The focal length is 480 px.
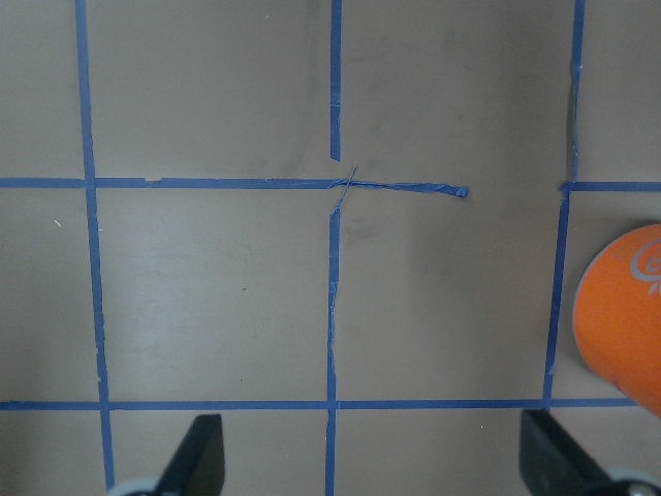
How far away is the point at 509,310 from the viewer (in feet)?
1.70

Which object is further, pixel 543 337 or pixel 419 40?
pixel 543 337

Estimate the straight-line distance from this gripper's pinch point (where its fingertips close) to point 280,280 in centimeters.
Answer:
35.0

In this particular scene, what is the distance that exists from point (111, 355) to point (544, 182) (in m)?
0.49

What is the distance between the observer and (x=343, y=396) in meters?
0.53

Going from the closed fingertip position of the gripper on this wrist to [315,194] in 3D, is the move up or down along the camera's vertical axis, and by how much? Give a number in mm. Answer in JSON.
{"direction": "up", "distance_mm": 114}

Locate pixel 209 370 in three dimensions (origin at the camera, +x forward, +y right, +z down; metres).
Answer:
(0.518, -0.132, 0.130)

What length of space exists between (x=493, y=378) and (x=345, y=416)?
0.17m

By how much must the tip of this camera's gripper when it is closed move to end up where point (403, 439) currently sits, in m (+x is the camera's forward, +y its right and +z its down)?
(0.379, 0.068, 0.156)

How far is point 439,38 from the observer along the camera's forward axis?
1.532 ft

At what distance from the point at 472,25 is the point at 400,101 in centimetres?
10.0

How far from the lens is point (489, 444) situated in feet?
1.78

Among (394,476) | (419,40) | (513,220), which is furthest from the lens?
(394,476)

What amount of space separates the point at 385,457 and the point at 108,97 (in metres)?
0.48

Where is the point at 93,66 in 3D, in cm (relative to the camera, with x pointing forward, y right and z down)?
(46.1, -23.0, -17.6)

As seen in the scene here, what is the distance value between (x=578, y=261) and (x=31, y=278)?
57.4 centimetres

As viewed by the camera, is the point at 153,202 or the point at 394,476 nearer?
the point at 153,202

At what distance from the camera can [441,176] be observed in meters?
0.49

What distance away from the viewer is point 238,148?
47.9 centimetres

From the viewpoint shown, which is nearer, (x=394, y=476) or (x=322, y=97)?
(x=322, y=97)

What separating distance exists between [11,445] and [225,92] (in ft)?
1.48

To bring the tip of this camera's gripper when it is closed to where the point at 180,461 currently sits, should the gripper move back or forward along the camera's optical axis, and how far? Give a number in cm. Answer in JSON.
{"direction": "back", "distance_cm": 4.3}

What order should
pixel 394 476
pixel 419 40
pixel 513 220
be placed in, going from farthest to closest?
1. pixel 394 476
2. pixel 513 220
3. pixel 419 40

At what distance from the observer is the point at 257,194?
0.49 metres

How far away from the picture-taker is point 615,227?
0.51 metres

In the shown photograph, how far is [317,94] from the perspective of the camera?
0.47 metres

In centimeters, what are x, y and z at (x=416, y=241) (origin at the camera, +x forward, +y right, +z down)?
(50.0, 8.8, -0.9)
